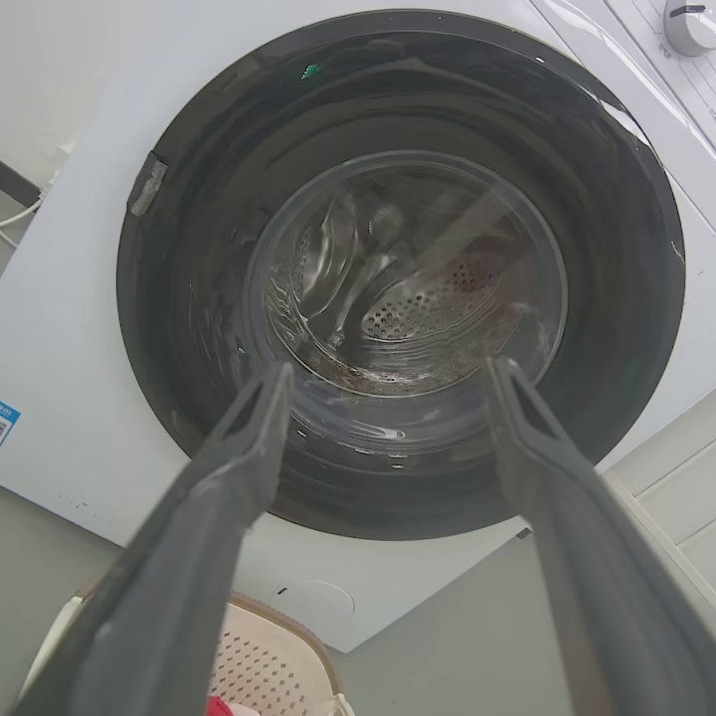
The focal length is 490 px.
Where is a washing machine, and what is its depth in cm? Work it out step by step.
Pixel: (388, 190)
Edges: (103, 99), (682, 412)
Size in pixels = sqrt((682 - 103)**2 + (412 - 99)**2) = 658 px
Actual size ~ 61.5 cm
Distance = focal length * actual size / size in pixels = 490 * 61.5 / 658 = 45.8 cm
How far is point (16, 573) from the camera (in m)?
0.525
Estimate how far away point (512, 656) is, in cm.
101.0
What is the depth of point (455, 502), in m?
0.532
